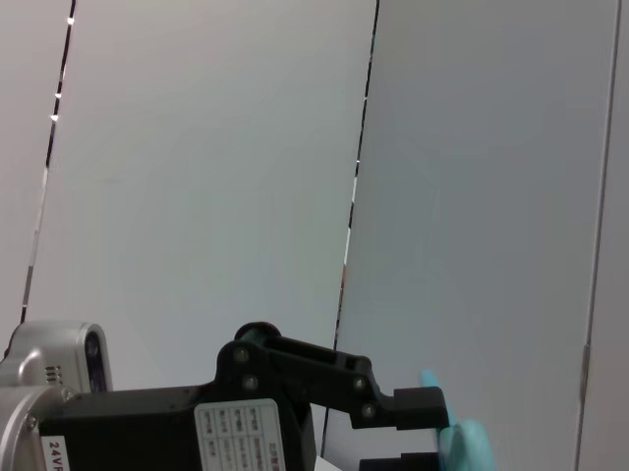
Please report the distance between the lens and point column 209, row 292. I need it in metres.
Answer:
0.766 m
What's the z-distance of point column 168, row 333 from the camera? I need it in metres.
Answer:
0.744 m
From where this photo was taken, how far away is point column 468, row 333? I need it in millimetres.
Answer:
635 mm
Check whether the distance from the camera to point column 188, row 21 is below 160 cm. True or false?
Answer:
true
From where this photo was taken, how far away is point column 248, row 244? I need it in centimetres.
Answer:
78.8 cm
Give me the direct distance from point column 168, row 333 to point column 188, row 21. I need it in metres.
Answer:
0.390 m
